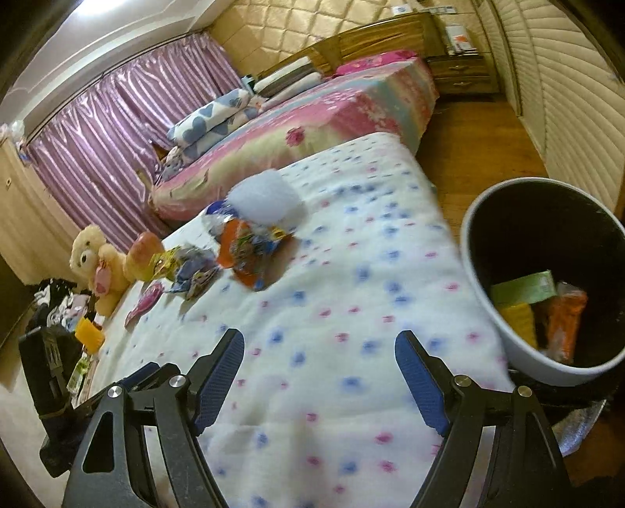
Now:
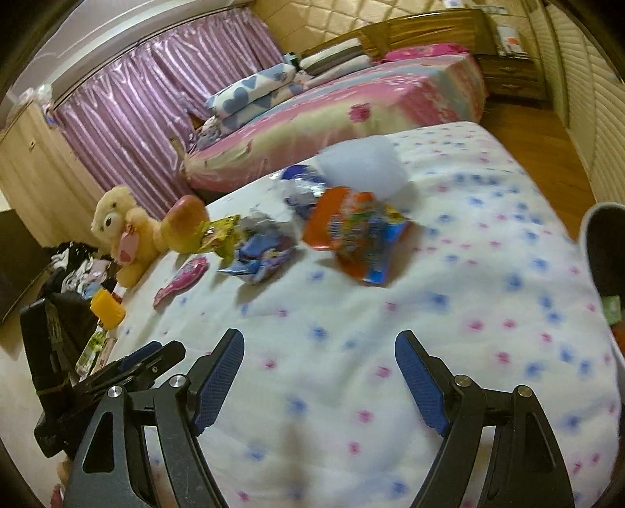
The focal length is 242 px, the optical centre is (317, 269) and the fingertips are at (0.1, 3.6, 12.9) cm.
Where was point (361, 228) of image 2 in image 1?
[244, 249]
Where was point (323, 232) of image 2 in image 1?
[228, 254]
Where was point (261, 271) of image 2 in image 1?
[191, 288]
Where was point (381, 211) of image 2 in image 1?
[266, 232]
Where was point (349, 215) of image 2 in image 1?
[239, 240]
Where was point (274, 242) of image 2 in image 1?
[200, 265]
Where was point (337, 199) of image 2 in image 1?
[234, 228]
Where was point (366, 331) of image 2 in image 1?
[248, 324]
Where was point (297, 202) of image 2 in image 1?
[215, 232]
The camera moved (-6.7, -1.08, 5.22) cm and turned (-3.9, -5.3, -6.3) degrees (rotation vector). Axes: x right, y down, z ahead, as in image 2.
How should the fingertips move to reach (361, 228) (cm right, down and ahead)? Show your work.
Same point in image 1: (244, 249)
Lens distortion: small
With the camera's turn undone = (244, 249) rotated by (3.9, 5.3, 6.3) degrees = (271, 226)
Shift in x = 271 - 361 = -90 px
Pixels from centre = 271 - 317 = -46 px
Depth = (focal length × move right - pixels from centre × move ahead) / shift = (242 × (-6.7) - (-46) × 5.22) / (-90) = (-1621.4 - (-240.12)) / (-90) = -1381.28 / (-90) = 15.3 cm
Right of the camera = (x - centre x) × depth / focal length = (361 - 317) × 15.3 / 242 = 2.8 cm
Down from the camera = (y - centre y) × depth / focal length = (228 - 269) × 15.3 / 242 = -2.6 cm
Offset = (right, down, depth) - fingertips = (2.8, -2.6, 15.3) - (0.1, 3.6, 12.9) = (2.7, -6.2, 2.4) cm
Between the fingers? no
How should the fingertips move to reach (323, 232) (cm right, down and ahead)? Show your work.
Same point in image 1: (228, 254)
Lens distortion: too large to triangulate
Estimated depth ≈ 17.5 cm
Right of the camera = (x - centre x) × depth / focal length = (323 - 317) × 17.5 / 242 = 0.4 cm
Down from the camera = (y - centre y) × depth / focal length = (232 - 269) × 17.5 / 242 = -2.7 cm
Offset = (right, down, depth) - fingertips = (0.4, -2.7, 17.5) - (0.1, 3.6, 12.9) = (0.3, -6.3, 4.6) cm
Between the fingers? no
